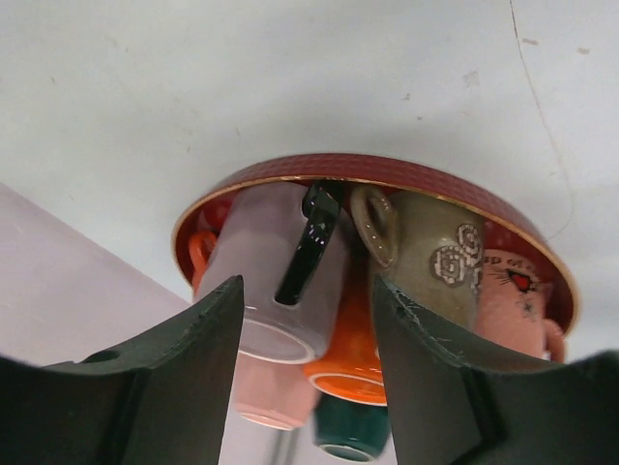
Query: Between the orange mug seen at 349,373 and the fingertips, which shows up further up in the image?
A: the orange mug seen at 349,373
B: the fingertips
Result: B
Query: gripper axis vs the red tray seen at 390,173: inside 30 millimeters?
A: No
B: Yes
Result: A
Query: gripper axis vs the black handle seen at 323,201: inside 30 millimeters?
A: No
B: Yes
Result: B
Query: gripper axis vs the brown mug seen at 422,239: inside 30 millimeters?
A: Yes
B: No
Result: B
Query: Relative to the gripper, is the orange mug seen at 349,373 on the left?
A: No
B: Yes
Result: A
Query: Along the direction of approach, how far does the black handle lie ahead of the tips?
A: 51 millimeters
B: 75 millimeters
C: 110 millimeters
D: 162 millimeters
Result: A
